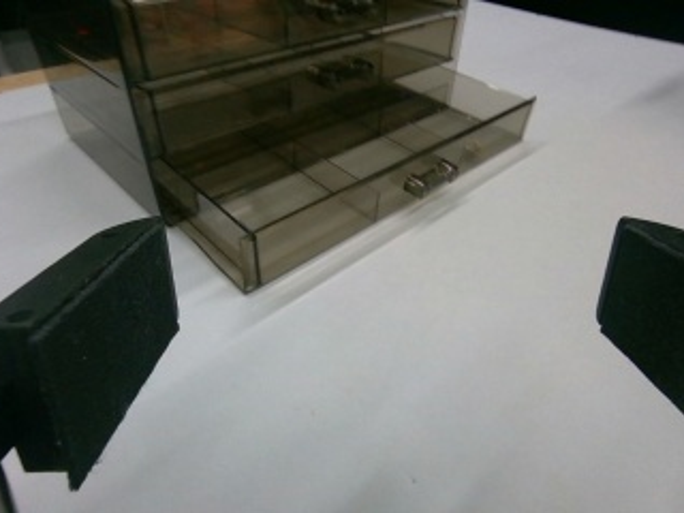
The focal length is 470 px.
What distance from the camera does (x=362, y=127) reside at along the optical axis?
11.73 inches

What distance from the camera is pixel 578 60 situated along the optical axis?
1.523 ft

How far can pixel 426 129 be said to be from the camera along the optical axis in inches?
12.93

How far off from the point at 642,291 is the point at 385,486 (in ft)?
0.317

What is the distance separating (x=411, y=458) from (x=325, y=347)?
5.3 cm

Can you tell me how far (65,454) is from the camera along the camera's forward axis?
63mm

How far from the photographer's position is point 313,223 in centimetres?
20.6

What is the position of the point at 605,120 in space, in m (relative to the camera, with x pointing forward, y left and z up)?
(0.354, -0.205, 0.106)

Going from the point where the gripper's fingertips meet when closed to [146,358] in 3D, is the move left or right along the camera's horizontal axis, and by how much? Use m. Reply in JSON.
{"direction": "left", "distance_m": 0.047}

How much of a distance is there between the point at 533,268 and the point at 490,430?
3.70 inches

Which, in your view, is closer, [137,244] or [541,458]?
[137,244]

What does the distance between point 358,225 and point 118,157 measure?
0.127 metres

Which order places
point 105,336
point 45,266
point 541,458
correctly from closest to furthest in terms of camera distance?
point 105,336 → point 541,458 → point 45,266

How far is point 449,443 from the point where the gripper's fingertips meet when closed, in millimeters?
76

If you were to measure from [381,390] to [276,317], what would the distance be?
54 millimetres

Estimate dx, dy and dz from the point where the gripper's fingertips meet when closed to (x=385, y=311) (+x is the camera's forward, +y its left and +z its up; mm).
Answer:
(86, -6, -21)

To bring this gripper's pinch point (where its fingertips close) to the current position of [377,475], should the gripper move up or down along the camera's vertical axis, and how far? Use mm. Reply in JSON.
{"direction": "down", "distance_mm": 66}

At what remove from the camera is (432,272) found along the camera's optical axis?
0.711ft

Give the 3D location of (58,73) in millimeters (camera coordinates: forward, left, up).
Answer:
(258, 156, 101)

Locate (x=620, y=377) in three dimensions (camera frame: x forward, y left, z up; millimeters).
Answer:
(172, -106, -46)

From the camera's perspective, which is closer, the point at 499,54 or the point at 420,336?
the point at 420,336

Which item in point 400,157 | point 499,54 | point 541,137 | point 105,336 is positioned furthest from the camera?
point 499,54

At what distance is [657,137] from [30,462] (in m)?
0.400

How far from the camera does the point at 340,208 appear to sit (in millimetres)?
215

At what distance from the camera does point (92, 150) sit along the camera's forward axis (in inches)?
10.74

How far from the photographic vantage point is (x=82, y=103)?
248 mm

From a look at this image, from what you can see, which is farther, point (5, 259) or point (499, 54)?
point (499, 54)
